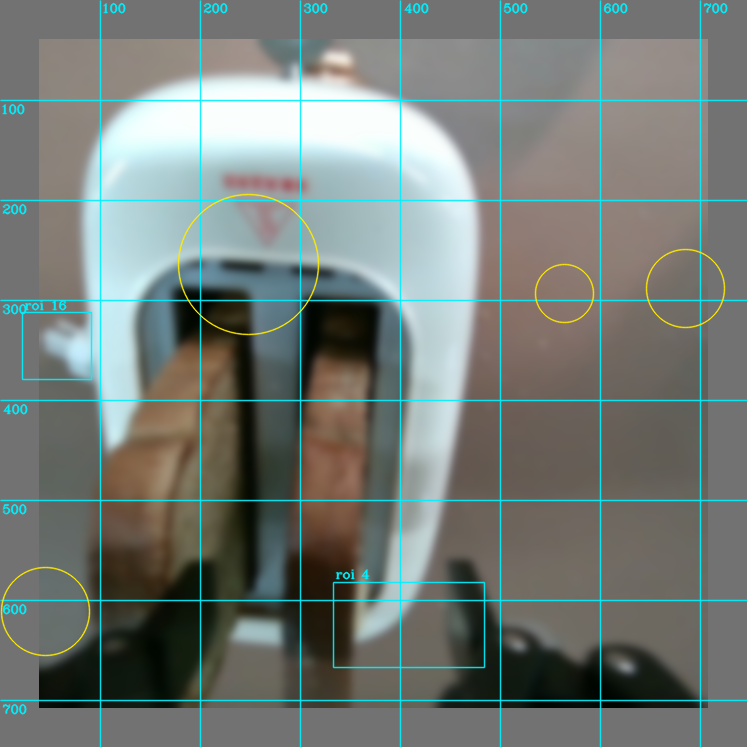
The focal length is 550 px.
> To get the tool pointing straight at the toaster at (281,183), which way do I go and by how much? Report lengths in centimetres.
left 1.3, up 11.6
